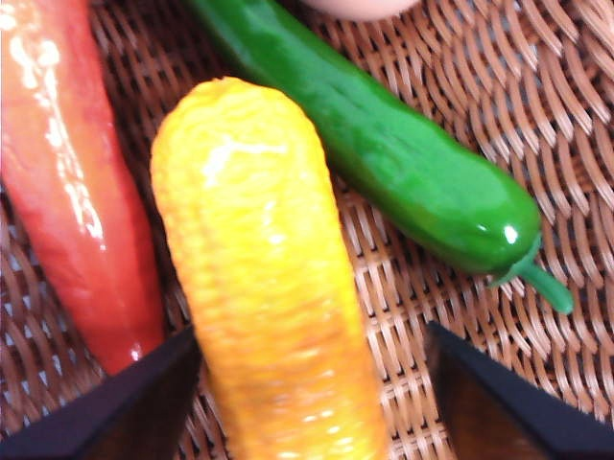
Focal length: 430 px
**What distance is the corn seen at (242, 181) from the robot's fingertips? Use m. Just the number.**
0.049

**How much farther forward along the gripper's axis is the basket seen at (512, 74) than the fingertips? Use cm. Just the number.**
4.0

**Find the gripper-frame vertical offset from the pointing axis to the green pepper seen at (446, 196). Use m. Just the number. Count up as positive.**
0.036

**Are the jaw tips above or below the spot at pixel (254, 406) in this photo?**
above

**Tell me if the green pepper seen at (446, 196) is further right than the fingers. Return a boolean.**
true

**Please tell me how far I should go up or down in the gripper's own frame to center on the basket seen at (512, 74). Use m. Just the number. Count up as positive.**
0.069

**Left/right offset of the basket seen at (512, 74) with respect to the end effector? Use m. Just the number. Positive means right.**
0.061

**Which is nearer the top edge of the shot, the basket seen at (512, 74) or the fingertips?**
the basket seen at (512, 74)

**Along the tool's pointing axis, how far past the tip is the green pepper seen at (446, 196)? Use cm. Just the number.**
1.7

